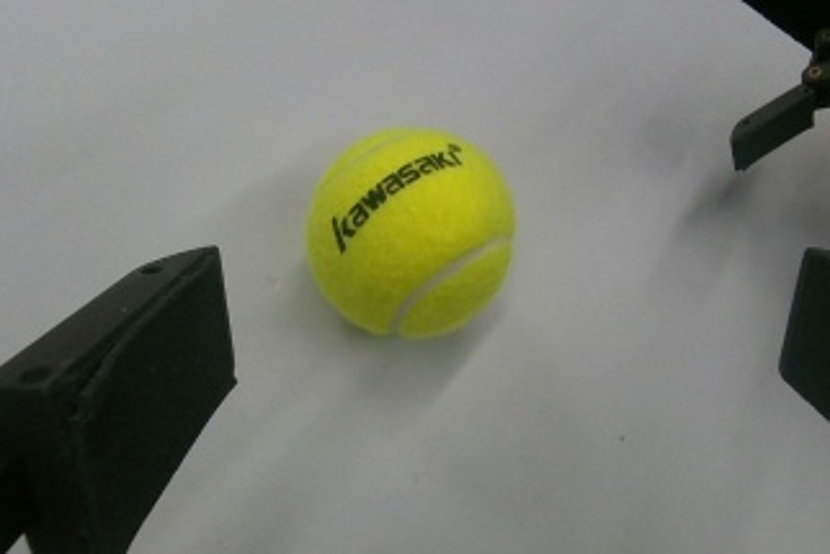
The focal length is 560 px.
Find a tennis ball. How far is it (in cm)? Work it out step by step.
Pixel: (411, 230)
Opposite edges: (411, 130), (411, 336)
Size in the image = 336 - 130 = 206 px
Real size ≈ 6.0 cm
Depth = focal length * real size / size in the image = 560 * 6.0 / 206 = 16.3 cm
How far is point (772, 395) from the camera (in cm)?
24.2
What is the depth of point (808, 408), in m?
0.245
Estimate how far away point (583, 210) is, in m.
0.259
